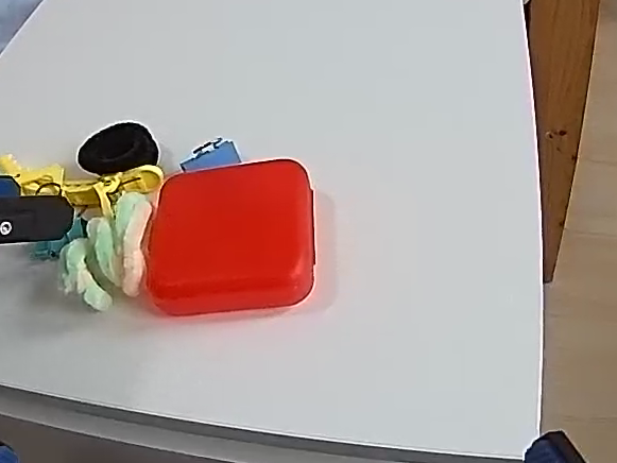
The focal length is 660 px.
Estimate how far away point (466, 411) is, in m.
0.206
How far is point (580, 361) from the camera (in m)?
0.693
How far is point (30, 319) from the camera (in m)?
0.272
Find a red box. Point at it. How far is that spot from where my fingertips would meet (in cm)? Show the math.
Where the fingertips would meet: at (272, 447), depth ≈ 12.9 cm
Red box: at (235, 228), depth ≈ 24.6 cm
Forward = object depth - fingertip depth = 24.6 - 12.9 = 11.7 cm
Right of the fingertips ≈ -1.3 cm
Down from the fingertips ≈ -5.1 cm
Distance = sqrt(forward^2 + right^2 + down^2) = sqrt(11.7^2 + (-1.3)^2 + (-5.1)^2) = 12.8 cm
